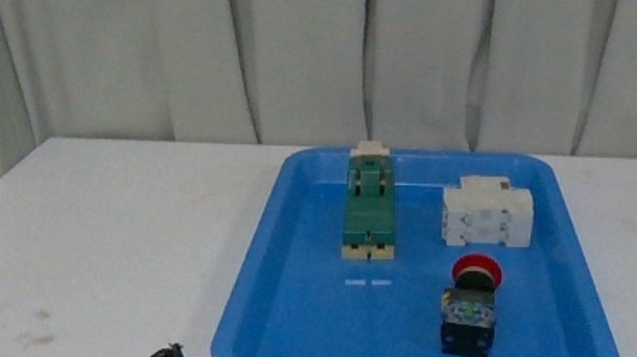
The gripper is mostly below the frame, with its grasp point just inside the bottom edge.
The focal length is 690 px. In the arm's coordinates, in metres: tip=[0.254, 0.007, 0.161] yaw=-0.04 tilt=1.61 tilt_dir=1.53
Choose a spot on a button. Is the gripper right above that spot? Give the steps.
Button: pixel (473, 301)
Going straight down, the gripper lands: below the image
Gap right in the image ≈ 0.052 m
Gap up in the image ≈ 0.313 m
Image right, in the arm's axes = (cos(yaw), sin(yaw)) = (cos(-0.04), sin(-0.04)) = (0.999, -0.040)
Image up, in the arm's axes = (-sin(yaw), cos(yaw)) = (0.040, 0.999)
Move = gap right * image right + gap up * image up = 0.052 * (0.999, -0.040) + 0.313 * (0.040, 0.999) = (0.064, 0.311) m
New position = tip + move = (0.254, 0.007) + (0.064, 0.311) = (0.318, 0.318) m
Distance to move = sqrt(0.064^2 + 0.311^2) = 0.318 m
Lined up (within 0.02 m)? 0.318 >= 0.02, so no
